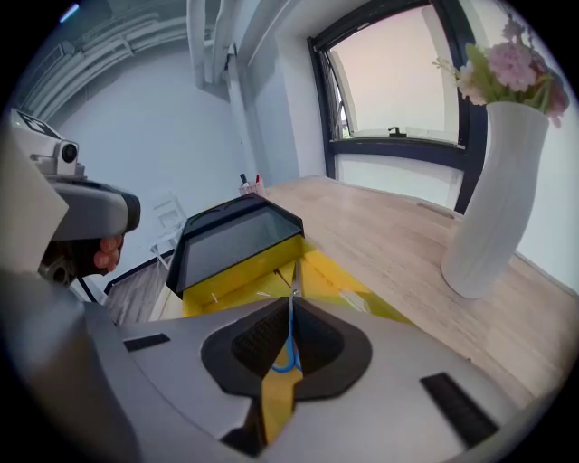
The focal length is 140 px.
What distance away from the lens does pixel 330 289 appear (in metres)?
0.18

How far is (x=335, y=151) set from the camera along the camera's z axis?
93.7 cm

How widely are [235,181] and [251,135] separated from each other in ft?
2.12

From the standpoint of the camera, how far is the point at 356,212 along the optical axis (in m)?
0.35

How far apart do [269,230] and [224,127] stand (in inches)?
74.05

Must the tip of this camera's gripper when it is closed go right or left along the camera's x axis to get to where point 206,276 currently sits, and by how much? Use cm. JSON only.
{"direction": "left", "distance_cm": 10.3}

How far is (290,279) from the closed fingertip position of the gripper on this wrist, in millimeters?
97

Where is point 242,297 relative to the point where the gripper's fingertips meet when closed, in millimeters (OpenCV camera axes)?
(-65, 44, 77)

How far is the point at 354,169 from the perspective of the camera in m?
0.91

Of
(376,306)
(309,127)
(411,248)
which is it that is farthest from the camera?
(309,127)

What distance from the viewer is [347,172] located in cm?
97.6

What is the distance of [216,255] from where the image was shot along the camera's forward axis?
19.5 centimetres

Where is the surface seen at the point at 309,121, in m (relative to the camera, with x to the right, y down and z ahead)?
(0.131, -0.774, 0.811)

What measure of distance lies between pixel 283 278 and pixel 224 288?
0.294ft

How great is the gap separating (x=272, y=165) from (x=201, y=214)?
1.25 metres

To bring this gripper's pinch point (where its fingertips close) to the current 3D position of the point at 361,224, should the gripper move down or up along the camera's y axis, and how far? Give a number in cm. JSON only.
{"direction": "up", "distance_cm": 6.8}

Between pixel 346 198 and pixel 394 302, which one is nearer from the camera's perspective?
pixel 394 302

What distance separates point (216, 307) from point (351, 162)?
1.10m

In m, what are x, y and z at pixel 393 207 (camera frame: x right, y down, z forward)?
(0.296, -0.068, 0.338)

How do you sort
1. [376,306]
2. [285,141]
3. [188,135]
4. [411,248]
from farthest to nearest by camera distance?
[188,135] → [285,141] → [411,248] → [376,306]

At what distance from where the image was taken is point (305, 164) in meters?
0.94

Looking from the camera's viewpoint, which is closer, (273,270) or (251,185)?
(273,270)

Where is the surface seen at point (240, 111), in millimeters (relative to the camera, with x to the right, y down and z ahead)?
(-506, -1184, 1053)

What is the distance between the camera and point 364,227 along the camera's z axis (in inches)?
11.29

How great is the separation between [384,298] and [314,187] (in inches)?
20.83

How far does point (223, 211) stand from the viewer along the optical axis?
1.002ft
